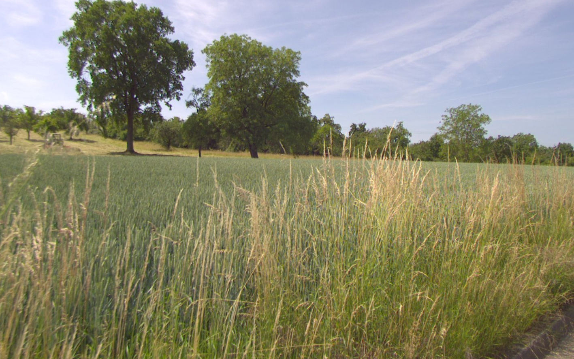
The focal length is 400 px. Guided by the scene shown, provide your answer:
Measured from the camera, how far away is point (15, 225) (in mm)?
3394

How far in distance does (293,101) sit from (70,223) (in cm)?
4934

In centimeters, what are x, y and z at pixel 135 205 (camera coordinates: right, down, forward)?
(-193, 32, 500)

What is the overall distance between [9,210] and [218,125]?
45.0 metres

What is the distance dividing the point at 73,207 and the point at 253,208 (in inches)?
80.0

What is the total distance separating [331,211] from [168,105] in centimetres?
5825

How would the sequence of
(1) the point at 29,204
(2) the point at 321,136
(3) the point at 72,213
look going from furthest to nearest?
(2) the point at 321,136 > (1) the point at 29,204 > (3) the point at 72,213

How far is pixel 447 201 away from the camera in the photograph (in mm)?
6029

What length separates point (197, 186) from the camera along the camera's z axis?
768 cm

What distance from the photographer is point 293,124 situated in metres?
49.1

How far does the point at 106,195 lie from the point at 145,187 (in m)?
1.27

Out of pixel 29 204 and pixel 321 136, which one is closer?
pixel 29 204

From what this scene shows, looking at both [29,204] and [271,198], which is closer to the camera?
[29,204]

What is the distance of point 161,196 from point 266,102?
45576mm

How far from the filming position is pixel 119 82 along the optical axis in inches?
1865

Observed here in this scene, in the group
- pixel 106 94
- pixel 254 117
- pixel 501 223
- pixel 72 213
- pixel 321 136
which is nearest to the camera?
pixel 72 213

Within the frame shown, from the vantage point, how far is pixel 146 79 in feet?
161

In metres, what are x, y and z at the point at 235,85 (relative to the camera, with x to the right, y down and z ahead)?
(-6.18, -10.86, 47.64)

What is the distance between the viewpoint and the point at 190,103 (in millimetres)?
48514

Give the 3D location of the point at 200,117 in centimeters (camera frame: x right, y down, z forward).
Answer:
(-1018, -704, 4658)

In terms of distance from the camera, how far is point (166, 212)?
4432 millimetres

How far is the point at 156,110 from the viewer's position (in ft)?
165

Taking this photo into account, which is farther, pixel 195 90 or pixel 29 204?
pixel 195 90
